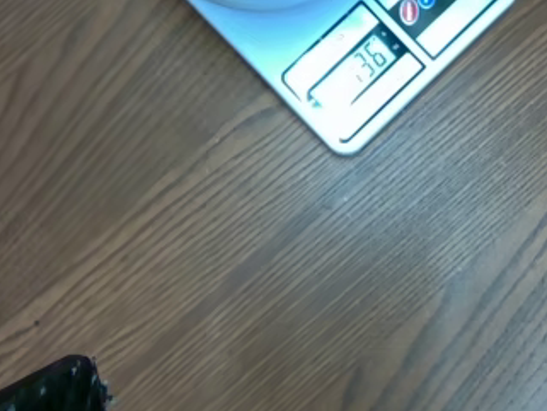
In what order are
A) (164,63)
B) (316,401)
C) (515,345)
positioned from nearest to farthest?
1. (515,345)
2. (316,401)
3. (164,63)

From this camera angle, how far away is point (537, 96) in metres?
0.316

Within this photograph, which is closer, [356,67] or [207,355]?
[356,67]

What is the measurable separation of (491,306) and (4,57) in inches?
13.62

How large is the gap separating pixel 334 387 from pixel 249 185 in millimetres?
131

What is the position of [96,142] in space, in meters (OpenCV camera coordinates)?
(-0.109, -0.040, 0.370)

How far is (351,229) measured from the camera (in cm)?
33.2

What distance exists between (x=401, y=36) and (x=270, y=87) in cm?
8.7

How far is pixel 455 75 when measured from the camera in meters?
0.328

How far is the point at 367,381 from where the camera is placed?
0.323 m

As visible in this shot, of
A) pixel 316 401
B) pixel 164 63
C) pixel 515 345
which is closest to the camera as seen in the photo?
pixel 515 345

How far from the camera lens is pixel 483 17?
31.3cm

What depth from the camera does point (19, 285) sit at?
1.217 ft

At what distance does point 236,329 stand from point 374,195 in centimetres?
11.5

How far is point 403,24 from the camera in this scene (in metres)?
0.319

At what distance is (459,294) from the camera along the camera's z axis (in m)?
0.316

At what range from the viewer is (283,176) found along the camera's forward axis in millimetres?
344

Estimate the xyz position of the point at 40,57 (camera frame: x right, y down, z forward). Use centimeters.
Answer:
(-14.8, -9.6, 38.4)

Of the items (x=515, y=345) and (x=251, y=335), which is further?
(x=251, y=335)

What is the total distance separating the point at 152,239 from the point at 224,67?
11.6 centimetres

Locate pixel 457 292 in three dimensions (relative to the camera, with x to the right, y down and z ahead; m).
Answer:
(0.109, 0.052, 0.316)

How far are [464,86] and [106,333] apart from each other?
26.5 centimetres

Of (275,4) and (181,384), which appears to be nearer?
(275,4)
